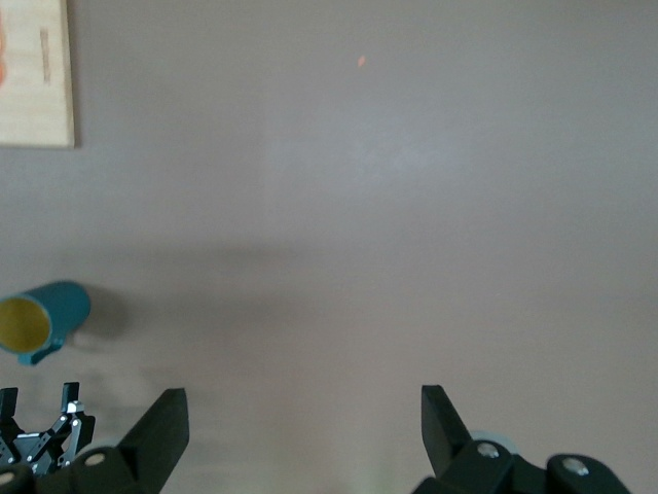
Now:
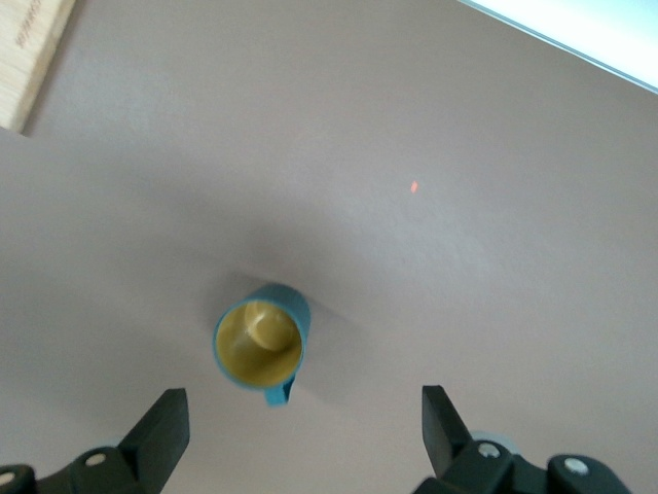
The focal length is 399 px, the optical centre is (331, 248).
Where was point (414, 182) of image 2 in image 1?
[361, 55]
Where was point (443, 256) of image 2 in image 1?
[404, 102]
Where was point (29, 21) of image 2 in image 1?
[46, 63]
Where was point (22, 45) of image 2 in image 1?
[48, 82]
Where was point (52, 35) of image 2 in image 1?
[65, 66]
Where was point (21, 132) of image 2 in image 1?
[73, 146]
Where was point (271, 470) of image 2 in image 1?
[354, 303]
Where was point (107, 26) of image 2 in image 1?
[100, 42]
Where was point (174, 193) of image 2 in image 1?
[202, 142]
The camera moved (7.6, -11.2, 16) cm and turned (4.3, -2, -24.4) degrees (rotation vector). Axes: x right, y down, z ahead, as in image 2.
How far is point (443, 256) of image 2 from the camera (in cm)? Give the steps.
In image 1: (404, 102)
Lens distortion: small
Corrected for the turn = (404, 102) rotated by (-4.3, 2, 24.4) degrees = (464, 178)
Disparity in y = 178 - 256 = -78 px
Pixels from centre = 178 - 248 = -70 px
Depth = (focal length * move down - pixels from centre * move ahead) / disparity = (399 * (-11.2) - (-70) * 16) / (-78) = (-4468.8 - (-1120)) / (-78) = -3348.8 / (-78) = 42.9 cm
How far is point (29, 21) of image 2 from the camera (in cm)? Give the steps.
In image 1: (46, 63)
Lens distortion: small
Corrected for the turn = (46, 63) rotated by (-4.3, 2, 24.4) degrees = (166, 10)
Disparity in x = 166 - 29 = 137 px
Pixels from centre = 166 - 331 = -165 px
Depth = (focal length * move right - pixels from centre * move ahead) / disparity = (399 * 7.6 - (-165) * 16) / 137 = (3032.4 - (-2640)) / 137 = 5672.4 / 137 = 41.4 cm
